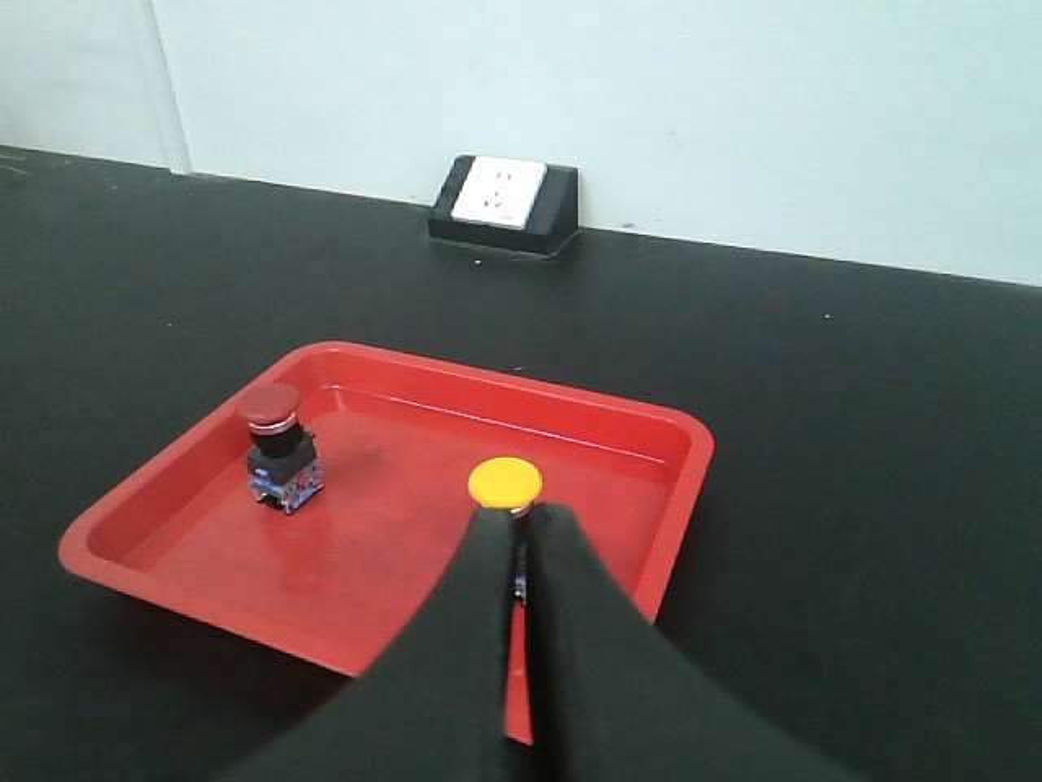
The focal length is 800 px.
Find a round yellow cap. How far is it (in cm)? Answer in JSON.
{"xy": [505, 481], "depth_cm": 42.1}
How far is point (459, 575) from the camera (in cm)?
9.4
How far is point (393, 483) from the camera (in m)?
0.54
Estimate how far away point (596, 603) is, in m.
0.09
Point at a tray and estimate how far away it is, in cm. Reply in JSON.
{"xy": [319, 582], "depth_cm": 46.5}
